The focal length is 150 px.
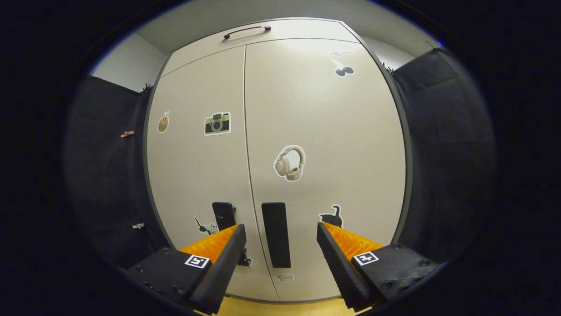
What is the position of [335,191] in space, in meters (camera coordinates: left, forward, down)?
(-0.078, 0.192, 0.055)

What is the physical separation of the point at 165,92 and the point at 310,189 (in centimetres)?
37.6

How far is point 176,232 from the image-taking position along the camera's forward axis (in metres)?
0.230

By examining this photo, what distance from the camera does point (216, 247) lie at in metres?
0.087

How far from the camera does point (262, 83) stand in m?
0.199

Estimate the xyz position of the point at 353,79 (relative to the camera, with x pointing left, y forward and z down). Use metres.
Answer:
(-0.120, 0.183, -0.145)

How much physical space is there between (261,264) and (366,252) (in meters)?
0.234

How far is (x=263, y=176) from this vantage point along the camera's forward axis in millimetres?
202

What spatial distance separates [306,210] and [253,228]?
92 mm

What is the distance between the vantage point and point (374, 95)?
0.180 metres

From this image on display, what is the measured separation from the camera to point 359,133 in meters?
0.187

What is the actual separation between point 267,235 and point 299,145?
0.148m

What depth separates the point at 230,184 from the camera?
20.7cm

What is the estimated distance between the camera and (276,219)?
0.556 ft

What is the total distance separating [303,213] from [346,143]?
13.0 centimetres

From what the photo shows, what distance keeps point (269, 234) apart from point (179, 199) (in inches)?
7.32

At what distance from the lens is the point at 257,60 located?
0.651ft

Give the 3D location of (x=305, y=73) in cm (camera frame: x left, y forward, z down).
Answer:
(-3.9, 19.2, -15.2)
